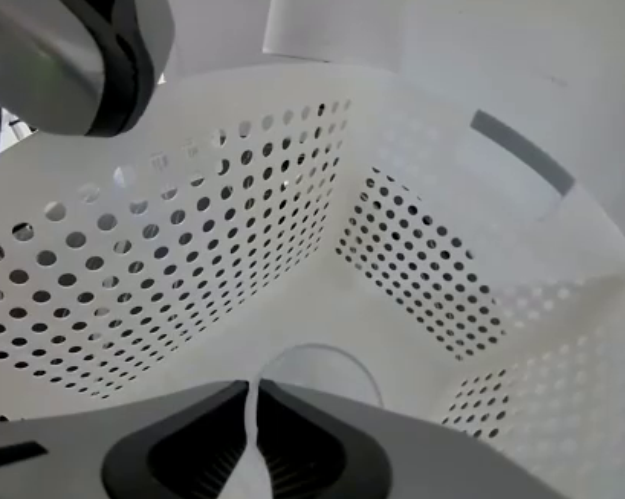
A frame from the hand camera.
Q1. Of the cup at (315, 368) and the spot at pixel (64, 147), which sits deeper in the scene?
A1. It's the cup at (315, 368).

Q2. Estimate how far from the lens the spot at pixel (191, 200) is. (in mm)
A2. Maybe 109 millimetres.

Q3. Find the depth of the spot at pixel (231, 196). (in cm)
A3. 13.0 centimetres or so.

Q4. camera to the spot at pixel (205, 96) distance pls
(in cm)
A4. It's 8.6 centimetres away.

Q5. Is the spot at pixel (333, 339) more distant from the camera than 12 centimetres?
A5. yep

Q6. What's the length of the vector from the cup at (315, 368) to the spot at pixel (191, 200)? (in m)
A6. ~0.202 metres

